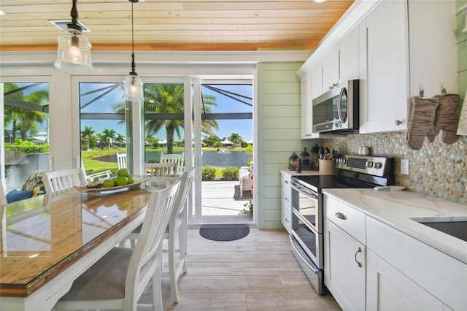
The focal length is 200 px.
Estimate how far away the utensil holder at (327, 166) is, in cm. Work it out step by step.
Edges: (318, 167), (335, 167)
Physical size ~ 20.6 cm
Size in the image = 335 - 318 = 17 px
Depth = focal length * physical size / size in the image = 200 * 20.6 / 17 = 242.4 cm
